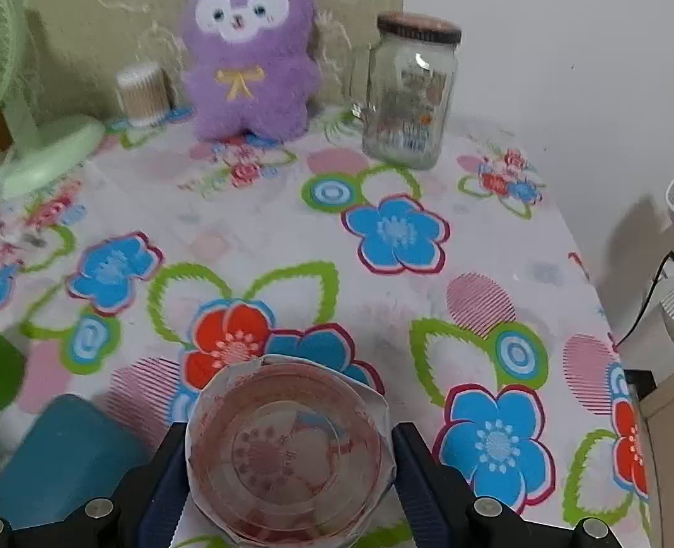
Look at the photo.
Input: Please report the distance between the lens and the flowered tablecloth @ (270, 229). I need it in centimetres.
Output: roughly 29.1 cm
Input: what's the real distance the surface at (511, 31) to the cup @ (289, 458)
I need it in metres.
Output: roughly 0.496 m
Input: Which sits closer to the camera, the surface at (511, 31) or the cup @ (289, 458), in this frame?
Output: the cup @ (289, 458)
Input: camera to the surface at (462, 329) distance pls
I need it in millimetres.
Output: roughly 241 mm
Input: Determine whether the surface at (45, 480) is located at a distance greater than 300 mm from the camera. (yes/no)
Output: no
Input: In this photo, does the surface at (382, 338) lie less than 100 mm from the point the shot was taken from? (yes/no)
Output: no
